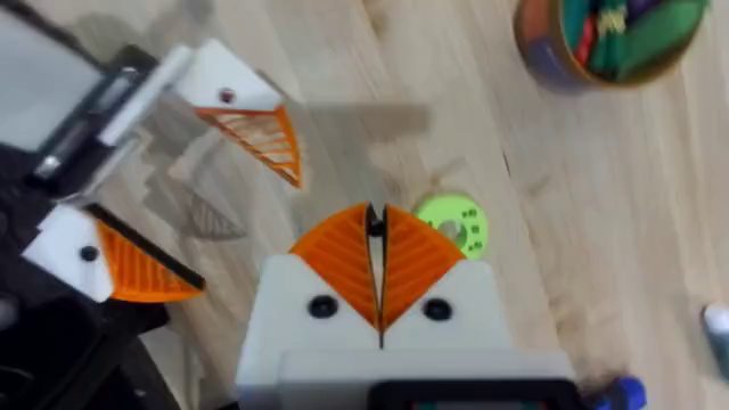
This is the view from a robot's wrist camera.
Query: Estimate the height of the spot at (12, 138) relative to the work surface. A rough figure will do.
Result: 0.21 meters
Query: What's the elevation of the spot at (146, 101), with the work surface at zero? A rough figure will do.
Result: 0.19 meters
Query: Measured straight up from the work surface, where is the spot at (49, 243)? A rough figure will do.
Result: 0.18 meters
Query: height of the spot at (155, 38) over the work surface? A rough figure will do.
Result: 0.00 meters
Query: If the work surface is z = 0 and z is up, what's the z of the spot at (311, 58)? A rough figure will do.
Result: 0.00 meters
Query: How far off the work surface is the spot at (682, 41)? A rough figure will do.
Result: 0.10 meters
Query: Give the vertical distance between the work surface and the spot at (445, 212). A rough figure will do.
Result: 0.02 meters
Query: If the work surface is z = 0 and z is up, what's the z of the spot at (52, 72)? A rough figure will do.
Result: 0.21 meters
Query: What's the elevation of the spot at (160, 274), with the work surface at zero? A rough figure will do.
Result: 0.17 meters
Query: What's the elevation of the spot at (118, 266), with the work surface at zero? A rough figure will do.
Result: 0.18 meters
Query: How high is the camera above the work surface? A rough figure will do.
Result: 0.44 meters
